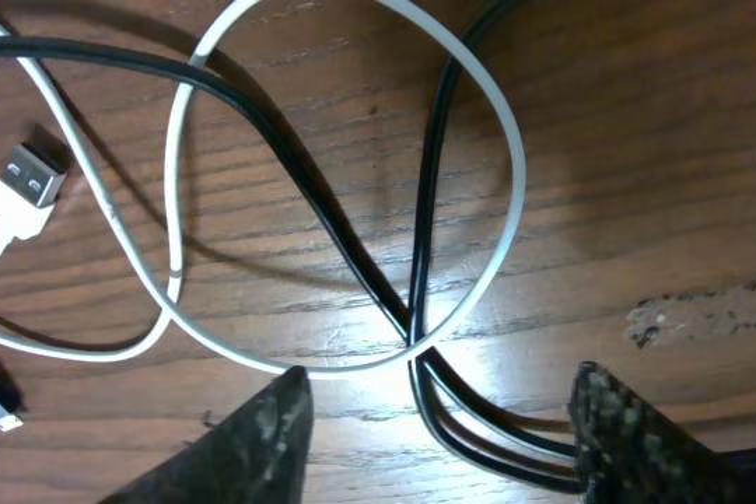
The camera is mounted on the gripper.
Q: Is the white plug at 25,186 leftward or rightward of the gripper?
A: left
Q: In the approach direction, what's the distance between the fingertips and the white plug at 25,186? Round it. Say it as you would aloud.
A: two inches
